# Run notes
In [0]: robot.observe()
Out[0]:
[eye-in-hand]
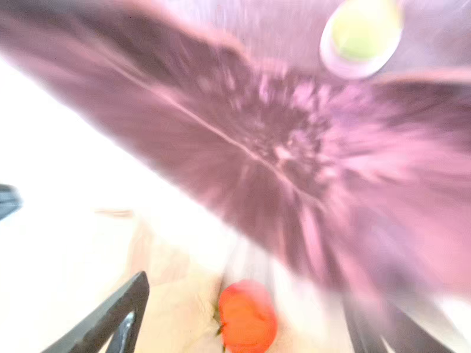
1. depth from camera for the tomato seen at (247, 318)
around 21.0 cm
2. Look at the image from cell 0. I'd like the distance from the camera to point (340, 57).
around 23.0 cm
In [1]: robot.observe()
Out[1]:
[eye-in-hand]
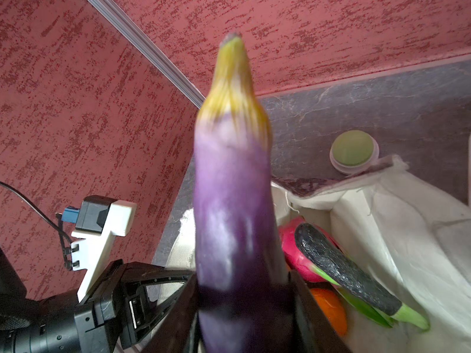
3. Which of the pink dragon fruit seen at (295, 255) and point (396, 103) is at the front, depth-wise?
the pink dragon fruit seen at (295, 255)
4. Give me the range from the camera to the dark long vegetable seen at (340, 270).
around 25.0 cm
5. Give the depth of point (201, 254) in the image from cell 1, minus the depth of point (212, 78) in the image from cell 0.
-22.4 cm
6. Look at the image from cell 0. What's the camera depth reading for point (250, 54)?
around 28.6 cm
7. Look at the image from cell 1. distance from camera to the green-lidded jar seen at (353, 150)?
around 37.1 cm
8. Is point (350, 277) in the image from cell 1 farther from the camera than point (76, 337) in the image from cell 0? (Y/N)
Y
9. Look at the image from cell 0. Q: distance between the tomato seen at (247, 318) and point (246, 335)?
around 1.5 cm
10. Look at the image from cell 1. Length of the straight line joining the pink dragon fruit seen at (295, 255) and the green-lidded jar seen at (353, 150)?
around 21.8 cm
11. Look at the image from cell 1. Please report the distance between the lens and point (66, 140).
around 48.8 cm
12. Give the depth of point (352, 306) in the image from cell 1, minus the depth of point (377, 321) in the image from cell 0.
21.5 cm
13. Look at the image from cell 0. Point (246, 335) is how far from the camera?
around 20.7 cm
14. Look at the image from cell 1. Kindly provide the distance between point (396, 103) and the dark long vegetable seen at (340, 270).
around 34.4 cm
